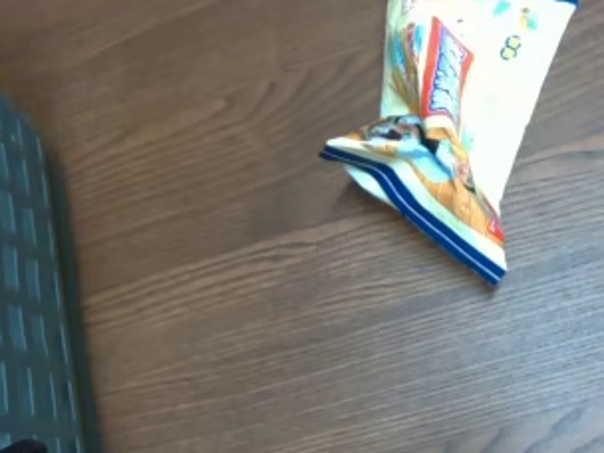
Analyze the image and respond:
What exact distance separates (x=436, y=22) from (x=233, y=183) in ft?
0.591

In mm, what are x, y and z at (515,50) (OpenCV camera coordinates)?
(145, -119, 427)

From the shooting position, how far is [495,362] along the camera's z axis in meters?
0.385

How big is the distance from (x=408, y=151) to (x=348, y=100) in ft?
0.380

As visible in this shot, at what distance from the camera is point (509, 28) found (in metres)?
0.428

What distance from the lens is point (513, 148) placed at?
16.38 inches

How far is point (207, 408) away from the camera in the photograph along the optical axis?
0.429 metres

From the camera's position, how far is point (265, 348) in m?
0.431

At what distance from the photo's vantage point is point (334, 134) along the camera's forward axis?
1.533ft

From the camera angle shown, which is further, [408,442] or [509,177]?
[509,177]

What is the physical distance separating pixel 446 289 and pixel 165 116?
0.254 m

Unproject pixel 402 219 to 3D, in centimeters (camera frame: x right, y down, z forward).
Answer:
(6.8, -0.5, 43.2)

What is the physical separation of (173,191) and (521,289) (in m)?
0.258

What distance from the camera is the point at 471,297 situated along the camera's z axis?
402mm

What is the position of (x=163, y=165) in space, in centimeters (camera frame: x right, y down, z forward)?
(-10.1, -4.5, 49.9)

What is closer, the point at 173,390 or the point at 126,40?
the point at 173,390

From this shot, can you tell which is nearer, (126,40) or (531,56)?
(531,56)

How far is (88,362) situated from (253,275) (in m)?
0.130

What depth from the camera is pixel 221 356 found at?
0.438 metres

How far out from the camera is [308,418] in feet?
1.338

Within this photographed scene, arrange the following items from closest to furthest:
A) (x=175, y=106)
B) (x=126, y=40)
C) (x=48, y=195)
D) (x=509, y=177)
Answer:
1. (x=509, y=177)
2. (x=48, y=195)
3. (x=175, y=106)
4. (x=126, y=40)

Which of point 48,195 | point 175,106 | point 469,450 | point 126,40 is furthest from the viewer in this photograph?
point 126,40

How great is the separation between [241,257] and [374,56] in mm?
176
